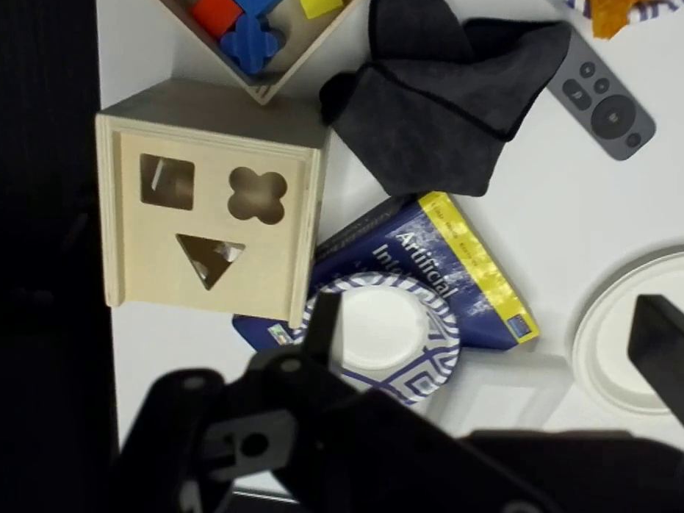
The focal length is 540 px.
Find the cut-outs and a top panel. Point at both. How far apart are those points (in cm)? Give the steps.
Cut-outs: at (167, 183), depth ~ 39.9 cm
Top panel: at (211, 221), depth ~ 37.4 cm
Offset in the image plane ~ 5.0 cm
Depth offset = 39.9 - 37.4 = 2.5 cm
Straight-line distance = sqrt(offset in the image plane**2 + depth offset**2) = sqrt(5.0**2 + 2.5**2) = 5.6 cm
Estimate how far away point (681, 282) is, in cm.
54.4
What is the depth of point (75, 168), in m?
1.261
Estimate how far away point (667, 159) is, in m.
0.492
